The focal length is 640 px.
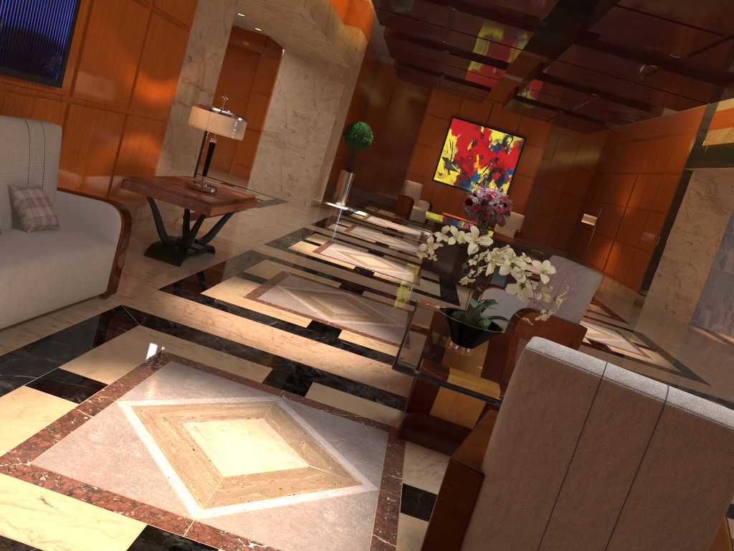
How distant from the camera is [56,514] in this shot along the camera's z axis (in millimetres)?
1900

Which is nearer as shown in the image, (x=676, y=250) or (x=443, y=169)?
(x=676, y=250)

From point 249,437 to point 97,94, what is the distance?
2874 millimetres

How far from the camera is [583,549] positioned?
160cm

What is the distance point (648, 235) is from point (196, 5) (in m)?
10.3

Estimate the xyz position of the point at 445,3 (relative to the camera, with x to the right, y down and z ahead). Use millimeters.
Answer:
(968, -3032, 7831)

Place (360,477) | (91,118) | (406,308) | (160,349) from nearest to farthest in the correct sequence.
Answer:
(360,477)
(160,349)
(91,118)
(406,308)

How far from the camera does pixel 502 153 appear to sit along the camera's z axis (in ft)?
54.0

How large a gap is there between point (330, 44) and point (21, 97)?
22.2 ft

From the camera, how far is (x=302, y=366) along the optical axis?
12.2 feet

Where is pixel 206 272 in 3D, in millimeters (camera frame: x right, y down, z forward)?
(-1312, 181, 5177)

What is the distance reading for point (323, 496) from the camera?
95.7 inches

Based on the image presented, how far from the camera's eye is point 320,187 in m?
12.9

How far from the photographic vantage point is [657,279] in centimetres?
1193

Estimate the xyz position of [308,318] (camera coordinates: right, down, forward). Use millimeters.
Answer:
(-435, 513, 4733)

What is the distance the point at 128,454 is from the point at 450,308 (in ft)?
5.65

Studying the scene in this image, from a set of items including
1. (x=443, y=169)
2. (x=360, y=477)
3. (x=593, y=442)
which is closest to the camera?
(x=593, y=442)

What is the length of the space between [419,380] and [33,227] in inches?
83.6

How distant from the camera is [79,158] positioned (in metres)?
4.44

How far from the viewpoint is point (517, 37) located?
824cm

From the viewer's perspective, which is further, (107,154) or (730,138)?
(730,138)

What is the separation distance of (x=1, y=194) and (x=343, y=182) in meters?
11.4

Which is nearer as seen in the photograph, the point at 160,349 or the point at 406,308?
the point at 160,349
